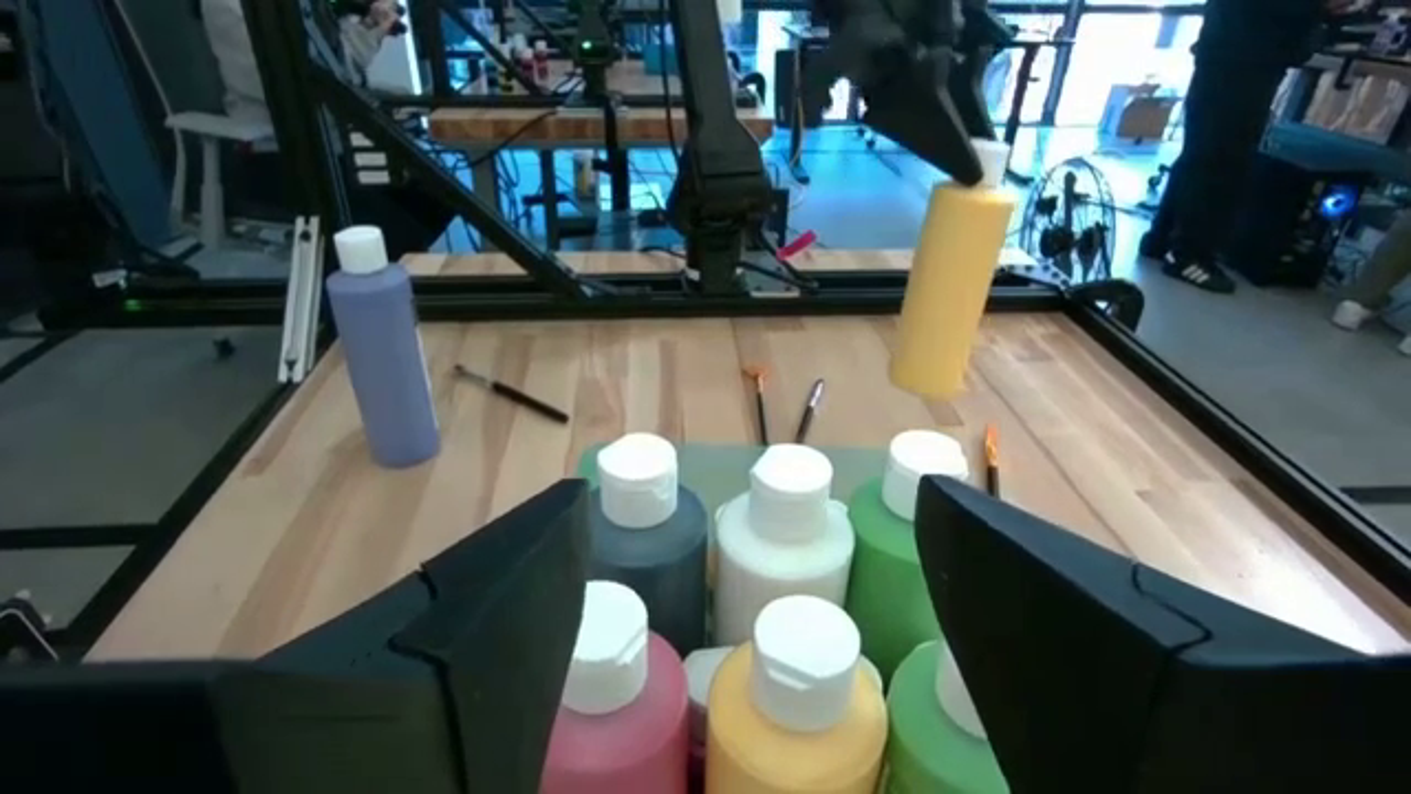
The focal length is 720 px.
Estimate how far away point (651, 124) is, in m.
1.594
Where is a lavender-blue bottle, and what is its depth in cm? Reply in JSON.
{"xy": [369, 287], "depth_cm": 43.6}
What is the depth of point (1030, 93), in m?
4.588
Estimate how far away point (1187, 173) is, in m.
2.985
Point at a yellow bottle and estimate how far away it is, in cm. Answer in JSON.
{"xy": [966, 212], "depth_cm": 43.0}
